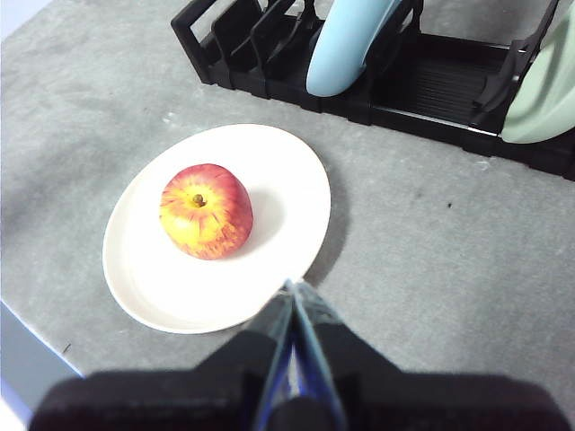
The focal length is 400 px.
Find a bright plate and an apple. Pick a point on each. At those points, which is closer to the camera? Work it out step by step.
Bright plate: at (172, 291), depth: about 32.8 cm
Apple: at (207, 217), depth: about 28.8 cm
Depths: 28.8 < 32.8
Closer: apple
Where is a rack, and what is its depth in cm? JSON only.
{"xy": [442, 89], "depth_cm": 37.7}
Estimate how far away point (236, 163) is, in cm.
38.6
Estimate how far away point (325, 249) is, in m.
0.325
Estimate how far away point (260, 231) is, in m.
0.344
